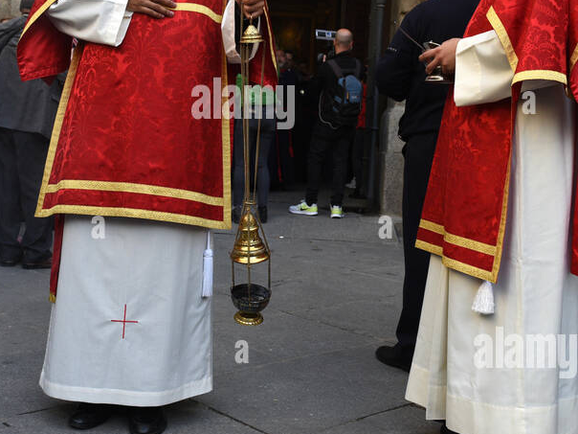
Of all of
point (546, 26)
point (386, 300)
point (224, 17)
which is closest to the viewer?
point (546, 26)

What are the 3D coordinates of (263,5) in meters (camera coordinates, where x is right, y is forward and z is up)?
(-0.10, 3.25, 0.79)

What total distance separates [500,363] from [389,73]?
1804mm

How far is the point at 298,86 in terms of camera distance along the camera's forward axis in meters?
12.3

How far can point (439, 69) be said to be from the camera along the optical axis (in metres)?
3.16

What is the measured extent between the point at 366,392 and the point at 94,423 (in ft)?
3.94

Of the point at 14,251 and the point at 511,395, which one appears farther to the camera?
the point at 14,251

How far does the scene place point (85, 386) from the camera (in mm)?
3168

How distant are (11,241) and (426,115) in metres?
3.35

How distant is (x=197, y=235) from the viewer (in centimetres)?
332

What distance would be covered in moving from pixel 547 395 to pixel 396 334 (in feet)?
5.65

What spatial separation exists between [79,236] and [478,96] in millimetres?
1493

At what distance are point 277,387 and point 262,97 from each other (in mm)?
1271

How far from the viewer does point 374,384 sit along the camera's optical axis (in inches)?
155

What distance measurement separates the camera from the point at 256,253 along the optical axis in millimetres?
3155

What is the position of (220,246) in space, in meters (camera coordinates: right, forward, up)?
(-0.58, 7.40, -0.24)

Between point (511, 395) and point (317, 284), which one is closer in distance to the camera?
point (511, 395)

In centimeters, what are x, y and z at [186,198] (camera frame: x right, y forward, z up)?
(-38, 319, 7)

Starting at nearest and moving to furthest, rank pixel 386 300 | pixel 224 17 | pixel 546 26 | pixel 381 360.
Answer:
pixel 546 26
pixel 224 17
pixel 381 360
pixel 386 300

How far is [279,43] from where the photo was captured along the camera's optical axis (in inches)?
622

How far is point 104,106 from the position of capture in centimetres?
319

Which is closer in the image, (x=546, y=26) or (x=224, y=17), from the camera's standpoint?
(x=546, y=26)

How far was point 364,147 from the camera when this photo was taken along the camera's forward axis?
9.73 meters
